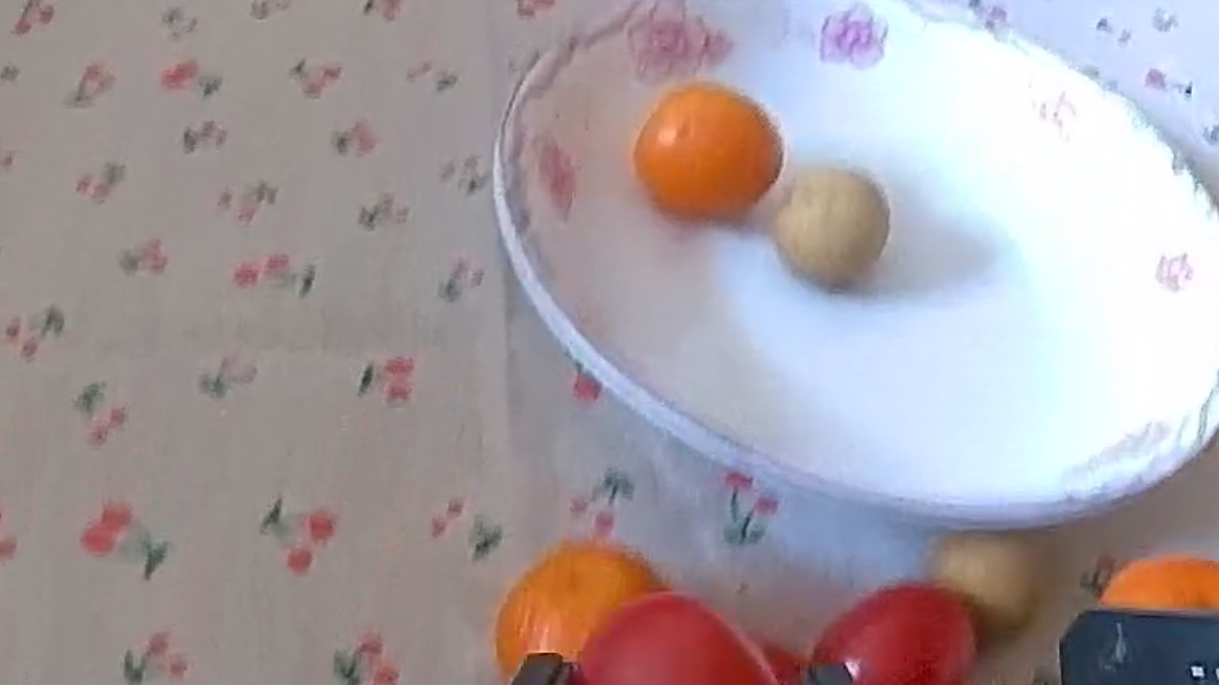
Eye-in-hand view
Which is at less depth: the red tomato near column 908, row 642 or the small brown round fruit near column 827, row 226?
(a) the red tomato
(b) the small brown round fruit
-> (a) the red tomato
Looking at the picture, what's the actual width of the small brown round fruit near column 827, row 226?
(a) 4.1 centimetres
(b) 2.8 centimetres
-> (b) 2.8 centimetres
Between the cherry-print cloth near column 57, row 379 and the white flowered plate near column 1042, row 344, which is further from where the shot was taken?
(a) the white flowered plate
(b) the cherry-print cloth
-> (a) the white flowered plate
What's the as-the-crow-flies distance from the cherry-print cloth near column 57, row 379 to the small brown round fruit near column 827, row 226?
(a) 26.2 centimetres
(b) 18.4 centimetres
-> (b) 18.4 centimetres
